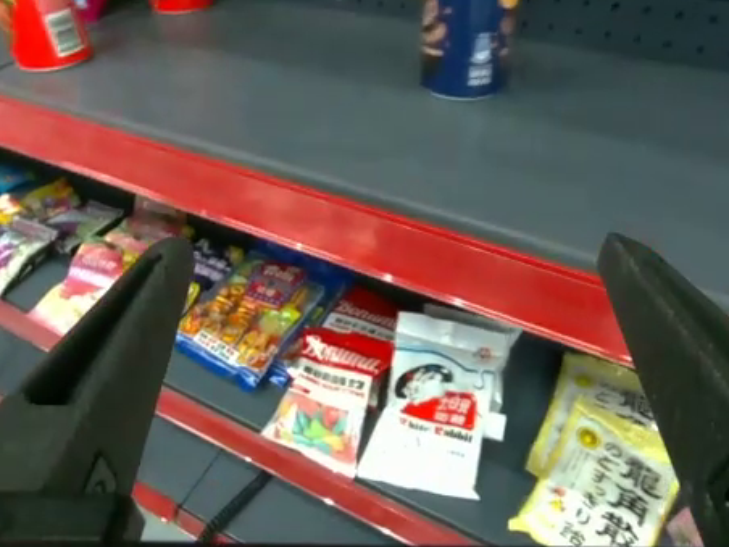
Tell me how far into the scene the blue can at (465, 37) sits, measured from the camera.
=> Approximately 14.8in.
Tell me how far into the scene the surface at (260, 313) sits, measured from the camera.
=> Approximately 29.7in.
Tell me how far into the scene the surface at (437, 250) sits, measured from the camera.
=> Approximately 11.7in.
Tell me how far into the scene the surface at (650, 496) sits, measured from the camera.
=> Approximately 23.0in.
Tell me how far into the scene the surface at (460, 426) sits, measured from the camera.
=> Approximately 24.7in.
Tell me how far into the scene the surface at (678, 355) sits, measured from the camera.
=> Approximately 3.8in.
